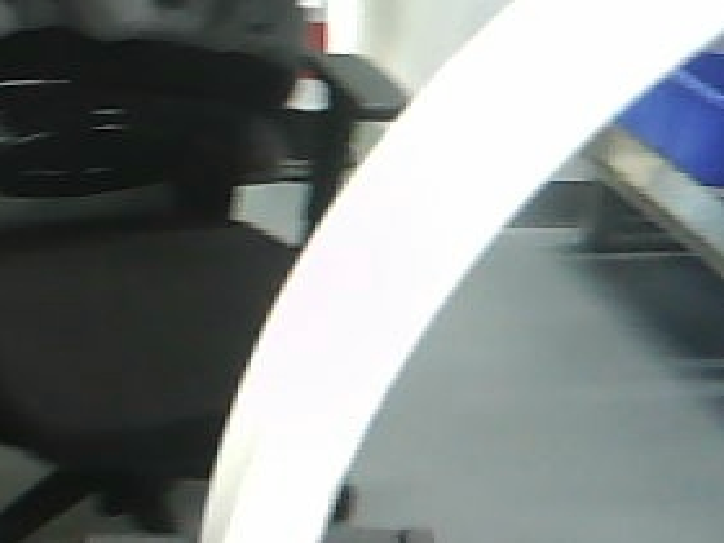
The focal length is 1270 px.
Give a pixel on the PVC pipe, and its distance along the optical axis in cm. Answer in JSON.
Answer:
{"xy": [440, 208], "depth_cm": 8.8}

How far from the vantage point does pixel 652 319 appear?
7.881 ft

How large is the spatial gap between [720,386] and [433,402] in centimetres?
51.2

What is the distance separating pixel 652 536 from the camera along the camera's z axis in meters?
1.836

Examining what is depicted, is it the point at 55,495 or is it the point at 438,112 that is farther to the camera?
the point at 55,495

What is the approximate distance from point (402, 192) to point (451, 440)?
6.245 ft

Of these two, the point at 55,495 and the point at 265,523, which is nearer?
the point at 265,523

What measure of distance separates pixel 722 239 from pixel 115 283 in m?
0.992

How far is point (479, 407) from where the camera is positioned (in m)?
2.063

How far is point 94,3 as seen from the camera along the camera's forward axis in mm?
1466

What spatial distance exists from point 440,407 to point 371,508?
0.984 ft

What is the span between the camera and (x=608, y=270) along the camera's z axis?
8.383 ft

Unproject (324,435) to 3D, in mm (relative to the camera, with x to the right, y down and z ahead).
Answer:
(-3, 11, 88)

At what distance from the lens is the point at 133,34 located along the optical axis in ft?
4.916

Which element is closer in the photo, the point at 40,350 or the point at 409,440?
the point at 40,350

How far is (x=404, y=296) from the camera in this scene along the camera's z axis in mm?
88

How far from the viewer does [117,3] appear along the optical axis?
148.0 cm

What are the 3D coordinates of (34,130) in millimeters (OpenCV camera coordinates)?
(-390, -169, 1491)
